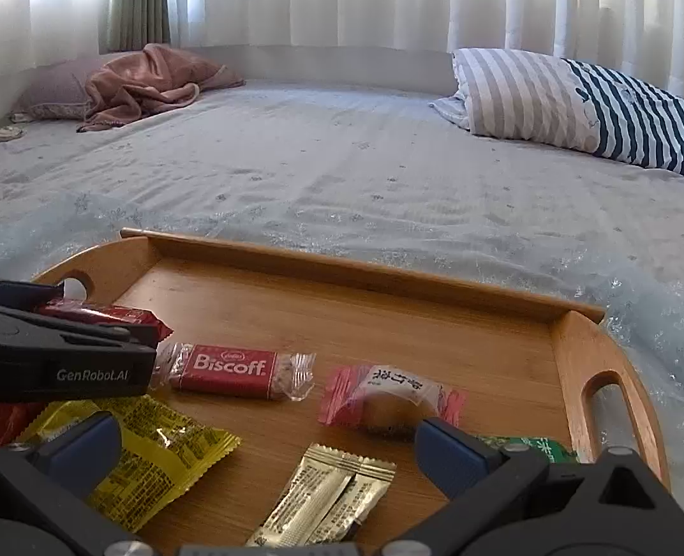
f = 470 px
- depth from camera for the striped folded duvet seen at column 594, row 112
In cm, please. Number only.
= 95.5
- Of the pink wrapped cake seen at column 393, row 396 and the yellow packet seen at column 154, row 450, which one is farther from the camera?
= pink wrapped cake
- Check: the red Biscoff pack seen at column 233, row 368 nearer than 50 cm to camera? Reply YES or NO.
= YES
- Depth to the wooden tray seen at column 339, row 272, please. In cm, please. Number only.
= 33.4
